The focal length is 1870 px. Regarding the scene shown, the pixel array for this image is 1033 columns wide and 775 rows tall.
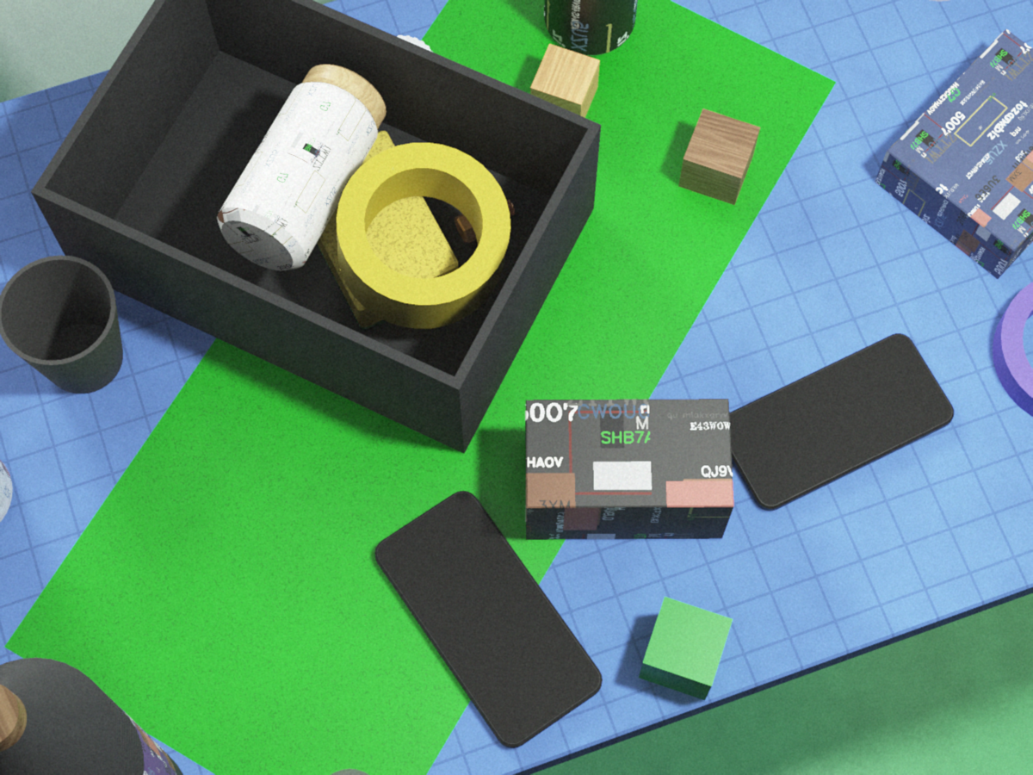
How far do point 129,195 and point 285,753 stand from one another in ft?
1.329

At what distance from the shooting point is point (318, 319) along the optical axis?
3.744 ft

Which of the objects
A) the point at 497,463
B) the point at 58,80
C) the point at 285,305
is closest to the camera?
the point at 285,305

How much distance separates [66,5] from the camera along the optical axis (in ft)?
5.357

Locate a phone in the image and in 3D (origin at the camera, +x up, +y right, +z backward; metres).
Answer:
[488,619], at (-0.147, -0.018, -1.189)

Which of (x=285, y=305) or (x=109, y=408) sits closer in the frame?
(x=285, y=305)

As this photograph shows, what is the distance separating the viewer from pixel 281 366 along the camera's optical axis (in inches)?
49.37

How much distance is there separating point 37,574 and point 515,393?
0.332 meters

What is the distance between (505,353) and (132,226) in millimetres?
282

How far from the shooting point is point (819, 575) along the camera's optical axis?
1.208 metres

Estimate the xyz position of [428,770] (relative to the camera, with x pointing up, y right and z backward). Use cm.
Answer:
(-23.8, -5.5, -116.4)

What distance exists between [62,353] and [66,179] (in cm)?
12.7

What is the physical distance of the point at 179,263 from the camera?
1.161 meters

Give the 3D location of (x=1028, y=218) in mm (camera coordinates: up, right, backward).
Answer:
(112, 340, -1246)

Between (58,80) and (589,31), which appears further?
(58,80)

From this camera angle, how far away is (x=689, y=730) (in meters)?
2.002

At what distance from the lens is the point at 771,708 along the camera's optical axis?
201.1 cm

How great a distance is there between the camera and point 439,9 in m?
1.357
